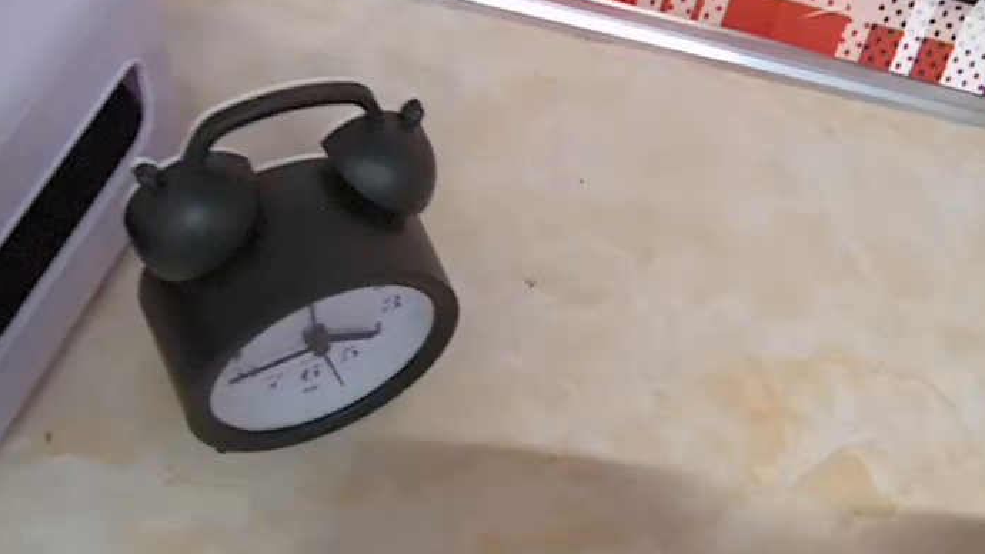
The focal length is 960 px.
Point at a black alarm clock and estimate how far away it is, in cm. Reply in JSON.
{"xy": [299, 300], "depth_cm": 25.5}
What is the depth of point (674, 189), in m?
0.421
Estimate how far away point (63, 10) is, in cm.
24.6
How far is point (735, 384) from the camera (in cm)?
38.0
